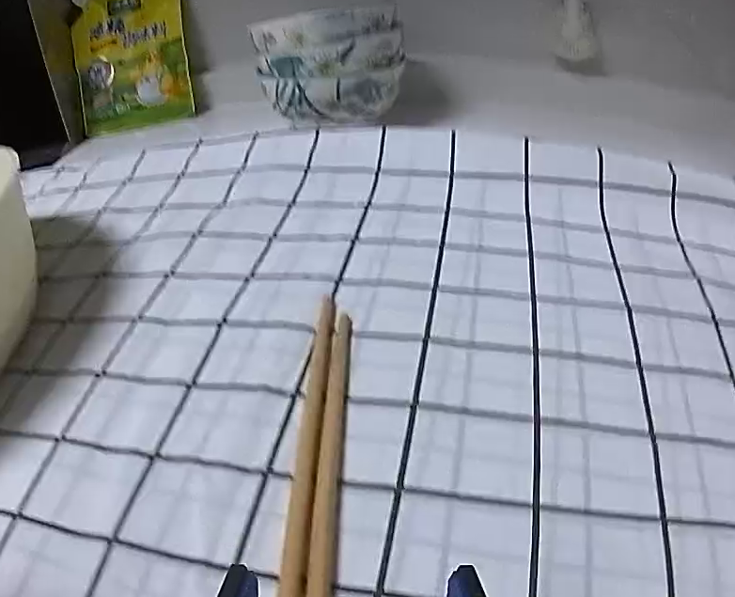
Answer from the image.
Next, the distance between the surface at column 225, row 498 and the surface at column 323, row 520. 1.5 inches
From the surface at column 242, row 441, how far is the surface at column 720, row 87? 21.0 inches
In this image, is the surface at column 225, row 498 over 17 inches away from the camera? no
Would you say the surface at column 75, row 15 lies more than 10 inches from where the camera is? yes
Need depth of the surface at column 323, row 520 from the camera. 6.8 inches
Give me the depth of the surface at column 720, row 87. 18.1 inches
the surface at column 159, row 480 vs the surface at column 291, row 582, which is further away the surface at column 159, row 480
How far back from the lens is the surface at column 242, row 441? 8.2 inches
